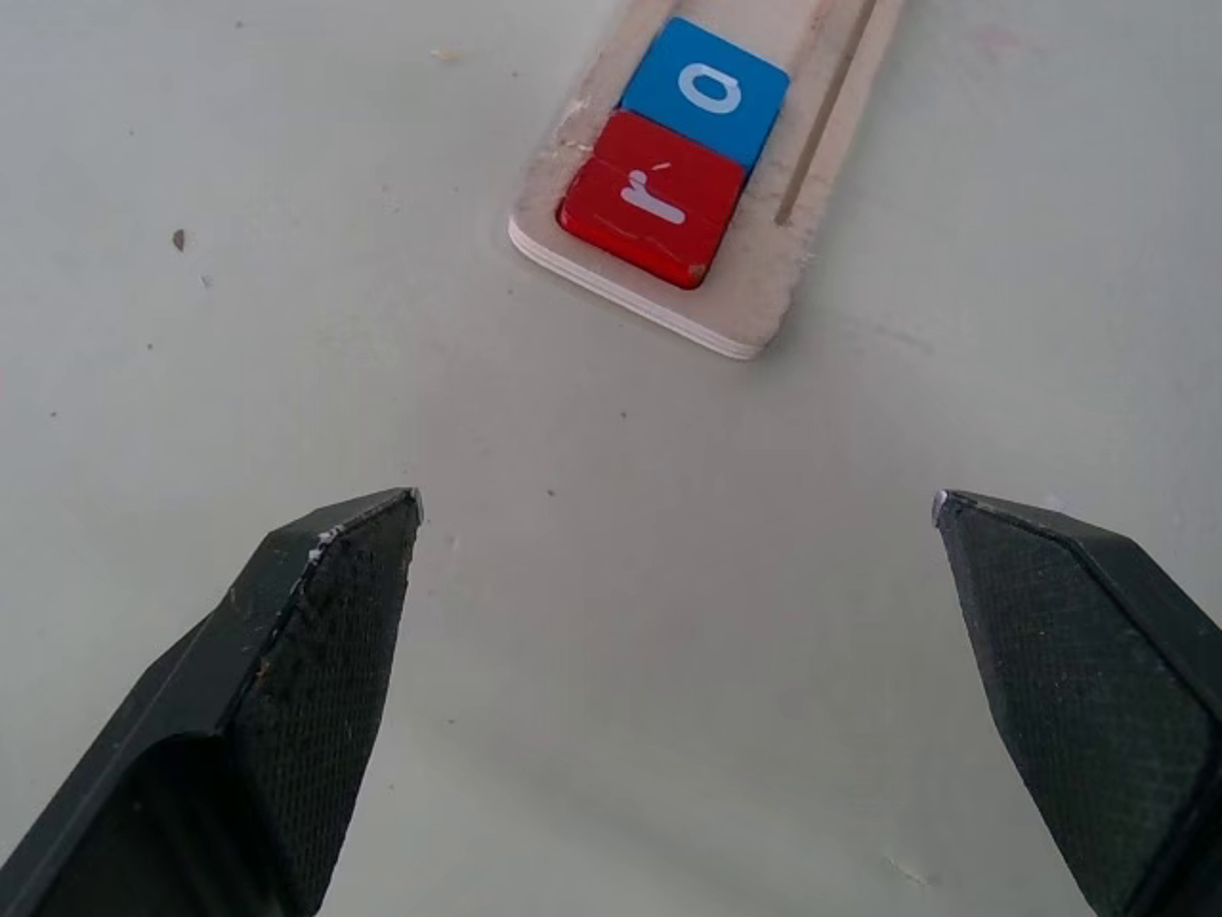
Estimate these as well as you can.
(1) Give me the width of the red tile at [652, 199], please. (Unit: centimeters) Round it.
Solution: 3
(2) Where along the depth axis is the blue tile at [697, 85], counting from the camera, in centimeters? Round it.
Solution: 17
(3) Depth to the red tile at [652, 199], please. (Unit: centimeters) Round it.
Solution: 16
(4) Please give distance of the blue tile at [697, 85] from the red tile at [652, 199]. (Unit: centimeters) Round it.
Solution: 3
